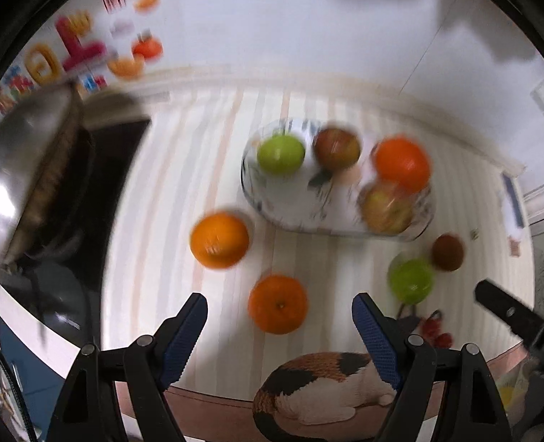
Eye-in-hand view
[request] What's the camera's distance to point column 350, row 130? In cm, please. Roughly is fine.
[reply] The camera is 24 cm from point column 350, row 130.
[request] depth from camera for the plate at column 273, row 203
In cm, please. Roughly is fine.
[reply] It's 26 cm away.
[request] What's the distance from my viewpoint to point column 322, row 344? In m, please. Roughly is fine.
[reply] Looks like 0.23 m.
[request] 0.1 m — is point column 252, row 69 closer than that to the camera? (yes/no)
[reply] no
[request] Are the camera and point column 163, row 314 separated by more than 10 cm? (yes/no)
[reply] yes
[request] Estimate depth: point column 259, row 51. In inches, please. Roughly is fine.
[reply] 11 in or so.
